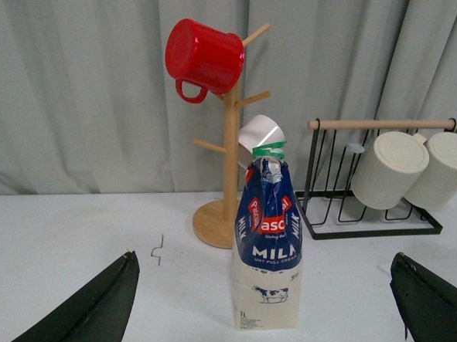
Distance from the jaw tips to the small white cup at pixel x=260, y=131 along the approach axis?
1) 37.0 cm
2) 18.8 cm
1
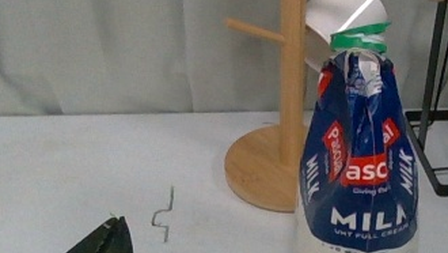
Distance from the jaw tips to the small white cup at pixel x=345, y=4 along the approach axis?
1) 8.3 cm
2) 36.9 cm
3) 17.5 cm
2
